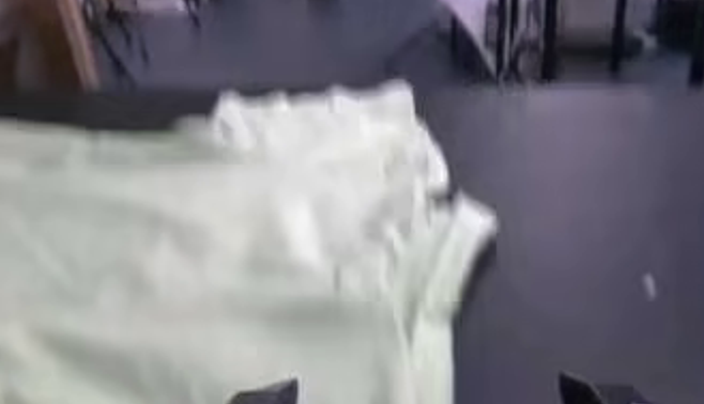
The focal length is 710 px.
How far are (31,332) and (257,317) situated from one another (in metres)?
0.10

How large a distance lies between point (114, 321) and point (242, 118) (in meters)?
0.27

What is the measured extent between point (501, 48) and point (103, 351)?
213.9 centimetres

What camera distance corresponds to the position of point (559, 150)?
1.654 ft

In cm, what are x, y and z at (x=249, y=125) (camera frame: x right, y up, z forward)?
(-8.0, 6.1, 56.7)

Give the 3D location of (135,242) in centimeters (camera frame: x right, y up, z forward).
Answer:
(-12.2, -2.3, 40.9)

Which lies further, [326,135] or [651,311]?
[326,135]

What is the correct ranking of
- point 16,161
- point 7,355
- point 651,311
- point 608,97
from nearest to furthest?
point 7,355
point 651,311
point 16,161
point 608,97

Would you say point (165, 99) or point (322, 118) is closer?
point (322, 118)

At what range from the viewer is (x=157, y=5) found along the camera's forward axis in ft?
16.29

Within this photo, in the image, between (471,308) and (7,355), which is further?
(471,308)

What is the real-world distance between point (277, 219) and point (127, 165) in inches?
5.99

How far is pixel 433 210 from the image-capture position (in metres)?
0.42

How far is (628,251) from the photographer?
15.04 inches

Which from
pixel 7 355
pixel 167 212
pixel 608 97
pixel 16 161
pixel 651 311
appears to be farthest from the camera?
pixel 608 97

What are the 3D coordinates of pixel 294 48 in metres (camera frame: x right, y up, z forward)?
(-0.308, 0.841, 3.923)

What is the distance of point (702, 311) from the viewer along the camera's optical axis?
13.02 inches

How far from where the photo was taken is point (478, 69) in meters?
3.34

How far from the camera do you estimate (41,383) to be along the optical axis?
0.29 meters

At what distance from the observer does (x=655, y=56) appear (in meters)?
3.38

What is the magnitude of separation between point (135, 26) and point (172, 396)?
4557mm

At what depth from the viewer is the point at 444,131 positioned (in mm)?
549

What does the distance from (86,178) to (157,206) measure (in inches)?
3.12
